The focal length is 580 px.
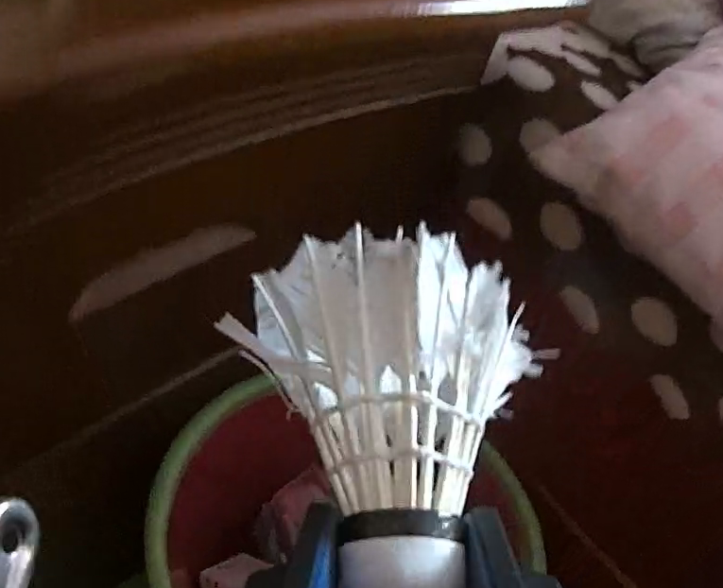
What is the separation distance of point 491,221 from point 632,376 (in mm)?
132

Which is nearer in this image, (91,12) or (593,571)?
(91,12)

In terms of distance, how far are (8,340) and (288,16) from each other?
0.17 metres

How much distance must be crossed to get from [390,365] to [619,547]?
374 millimetres

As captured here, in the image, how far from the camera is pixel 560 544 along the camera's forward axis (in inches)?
16.80

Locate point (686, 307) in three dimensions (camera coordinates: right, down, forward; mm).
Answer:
(179, 3, 285)

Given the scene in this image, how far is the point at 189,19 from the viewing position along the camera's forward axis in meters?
0.14

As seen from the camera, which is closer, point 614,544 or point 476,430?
point 476,430

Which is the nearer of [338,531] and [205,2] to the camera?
[338,531]

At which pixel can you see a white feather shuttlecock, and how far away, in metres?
[397, 371], 0.113 metres

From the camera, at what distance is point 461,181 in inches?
14.58

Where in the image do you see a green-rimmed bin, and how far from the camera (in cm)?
[165,486], 31.8 cm

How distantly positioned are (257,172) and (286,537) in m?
0.31

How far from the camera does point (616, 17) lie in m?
0.39

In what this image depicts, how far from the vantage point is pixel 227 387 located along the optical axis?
14.66 inches

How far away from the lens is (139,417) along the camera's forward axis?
32.4cm

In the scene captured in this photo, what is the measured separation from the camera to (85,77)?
0.12 meters

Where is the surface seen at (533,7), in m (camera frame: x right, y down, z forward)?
(0.075, -0.134, 0.234)

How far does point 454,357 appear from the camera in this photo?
0.381 ft
